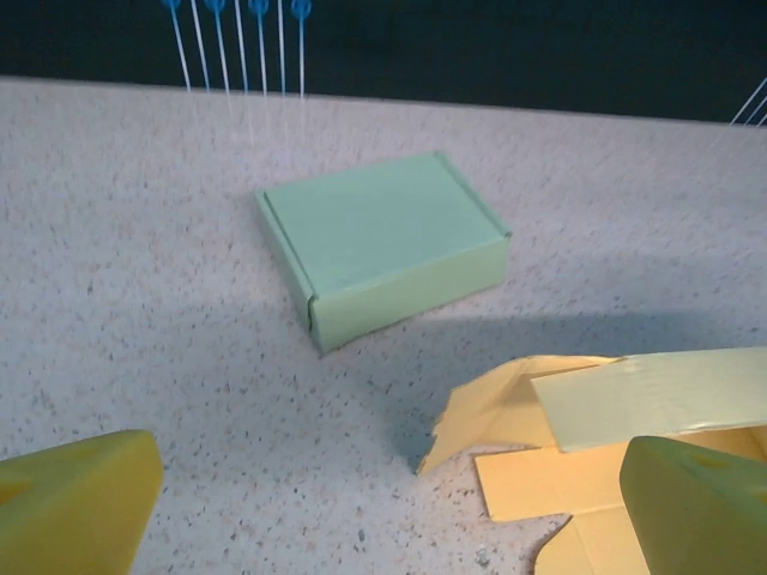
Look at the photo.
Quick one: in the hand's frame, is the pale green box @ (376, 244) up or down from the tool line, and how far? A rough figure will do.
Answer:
Down by 4 cm.
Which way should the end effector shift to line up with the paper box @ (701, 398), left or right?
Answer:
Right.
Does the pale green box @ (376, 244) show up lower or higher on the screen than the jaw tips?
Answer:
Higher.
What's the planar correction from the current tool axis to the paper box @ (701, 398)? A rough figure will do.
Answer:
Right by 13 cm and down by 6 cm.
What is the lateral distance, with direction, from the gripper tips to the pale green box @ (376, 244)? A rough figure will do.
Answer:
Left by 1 cm.
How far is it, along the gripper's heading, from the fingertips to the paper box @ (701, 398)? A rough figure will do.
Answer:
8 cm.
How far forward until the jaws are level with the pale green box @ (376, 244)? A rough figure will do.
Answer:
22 cm.
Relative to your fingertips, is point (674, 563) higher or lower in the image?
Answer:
Lower.
